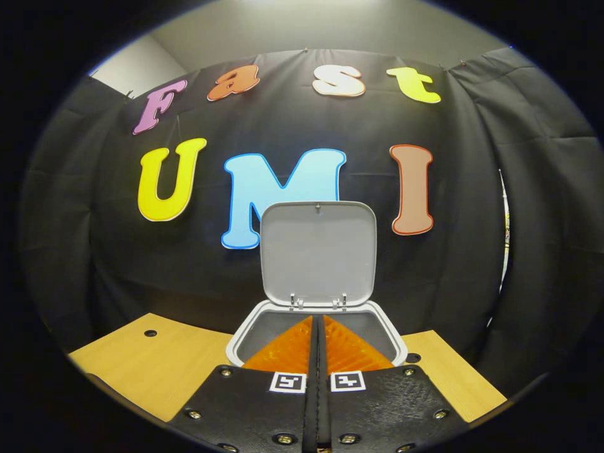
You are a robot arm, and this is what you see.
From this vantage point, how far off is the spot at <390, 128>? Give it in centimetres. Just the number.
49.4
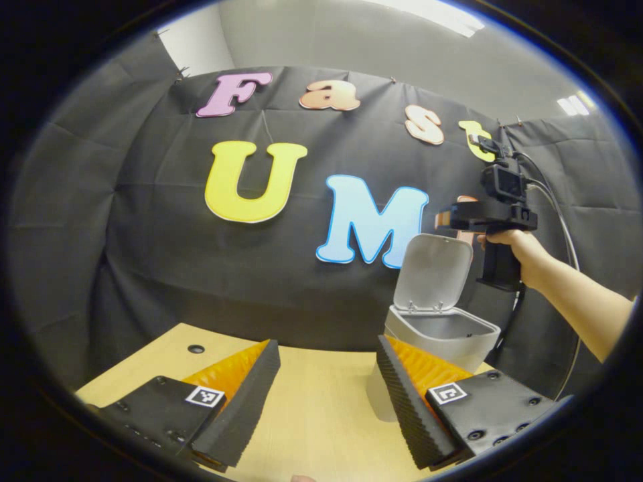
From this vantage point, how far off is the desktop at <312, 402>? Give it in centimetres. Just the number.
30.3
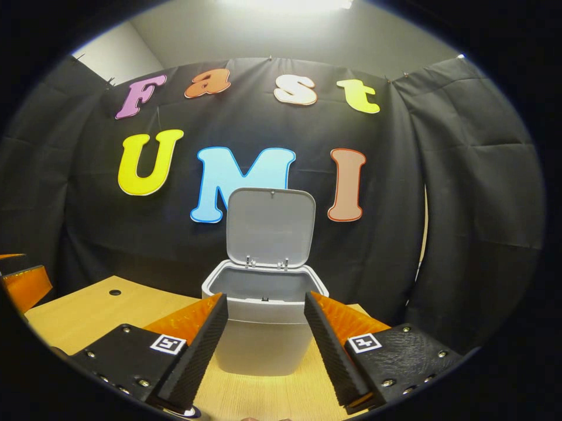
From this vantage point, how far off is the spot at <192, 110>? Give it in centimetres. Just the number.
59.2
